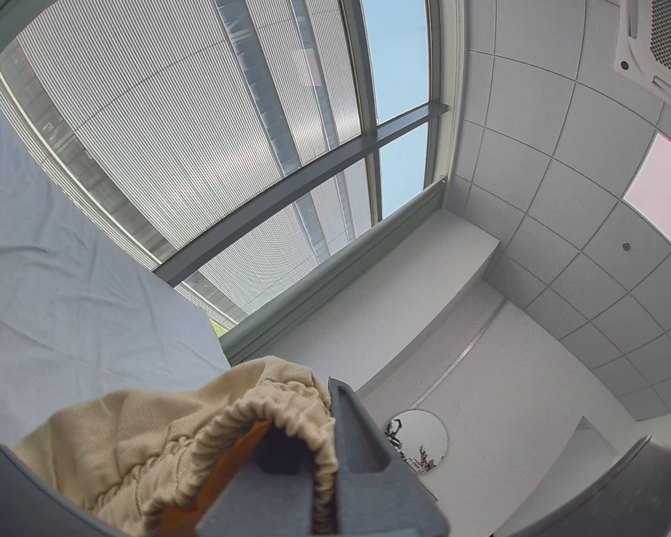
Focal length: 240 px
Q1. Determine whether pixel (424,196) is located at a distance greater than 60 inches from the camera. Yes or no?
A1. Yes

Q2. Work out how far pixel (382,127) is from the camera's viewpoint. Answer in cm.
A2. 162.6 centimeters

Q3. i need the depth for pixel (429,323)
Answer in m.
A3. 2.001 meters

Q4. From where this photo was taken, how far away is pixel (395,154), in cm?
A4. 190.9 centimeters

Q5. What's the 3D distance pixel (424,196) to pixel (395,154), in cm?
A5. 60.6 centimeters

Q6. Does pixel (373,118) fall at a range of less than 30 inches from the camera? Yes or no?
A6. No

